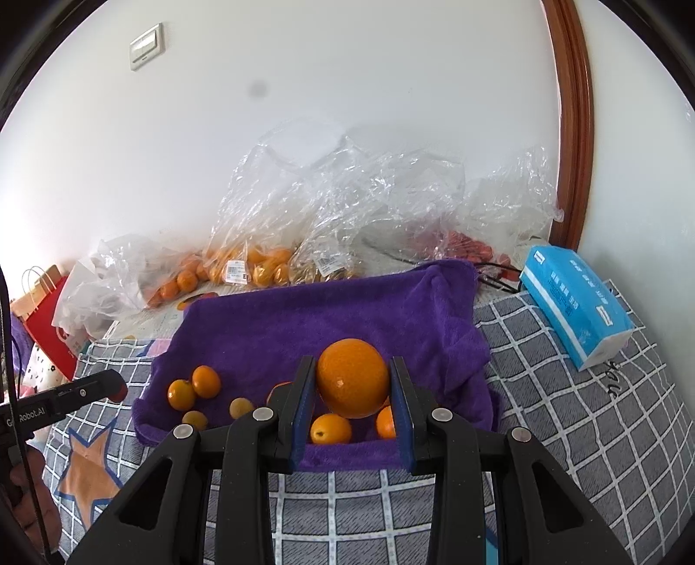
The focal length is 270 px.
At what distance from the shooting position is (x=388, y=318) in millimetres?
307

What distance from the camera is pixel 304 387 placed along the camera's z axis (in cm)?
9.2

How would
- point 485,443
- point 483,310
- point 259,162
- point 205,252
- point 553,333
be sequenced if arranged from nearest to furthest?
1. point 485,443
2. point 553,333
3. point 483,310
4. point 259,162
5. point 205,252

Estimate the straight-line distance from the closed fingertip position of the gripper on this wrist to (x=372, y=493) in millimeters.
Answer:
119

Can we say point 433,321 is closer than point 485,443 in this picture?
No

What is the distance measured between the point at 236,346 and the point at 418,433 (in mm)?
284

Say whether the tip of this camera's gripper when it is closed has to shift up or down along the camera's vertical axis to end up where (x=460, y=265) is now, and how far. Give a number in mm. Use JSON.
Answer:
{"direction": "up", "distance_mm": 75}

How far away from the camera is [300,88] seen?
1.055 feet

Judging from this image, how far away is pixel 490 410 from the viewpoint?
0.170 metres

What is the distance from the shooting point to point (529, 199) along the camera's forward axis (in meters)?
0.329

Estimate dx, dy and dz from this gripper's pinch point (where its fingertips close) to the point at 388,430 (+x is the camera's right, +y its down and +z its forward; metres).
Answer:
(0.025, 0.061, 0.048)

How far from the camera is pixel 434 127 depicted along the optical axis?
1.186 feet

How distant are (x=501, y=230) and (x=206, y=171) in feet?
1.682

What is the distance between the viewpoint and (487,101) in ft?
1.063

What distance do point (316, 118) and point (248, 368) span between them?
0.374 metres

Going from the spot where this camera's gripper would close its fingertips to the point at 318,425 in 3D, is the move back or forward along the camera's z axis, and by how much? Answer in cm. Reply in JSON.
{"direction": "forward", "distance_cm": 5.6}

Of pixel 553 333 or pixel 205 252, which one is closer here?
pixel 553 333

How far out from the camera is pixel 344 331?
29.7 centimetres

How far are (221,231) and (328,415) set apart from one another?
1.125 ft

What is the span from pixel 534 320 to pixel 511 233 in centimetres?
18.4

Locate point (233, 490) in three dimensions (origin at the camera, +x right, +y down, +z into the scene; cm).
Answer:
(-2.7, 4.4, 4.4)

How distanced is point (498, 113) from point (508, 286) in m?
0.309

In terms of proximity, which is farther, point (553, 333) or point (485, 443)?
point (553, 333)

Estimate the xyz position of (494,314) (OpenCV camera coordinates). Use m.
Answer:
(0.168, 0.022, 0.286)

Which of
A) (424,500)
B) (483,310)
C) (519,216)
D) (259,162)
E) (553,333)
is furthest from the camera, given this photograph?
(519,216)

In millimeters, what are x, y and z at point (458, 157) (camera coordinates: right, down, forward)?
(180, -236, 388)

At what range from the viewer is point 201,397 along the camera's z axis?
235mm
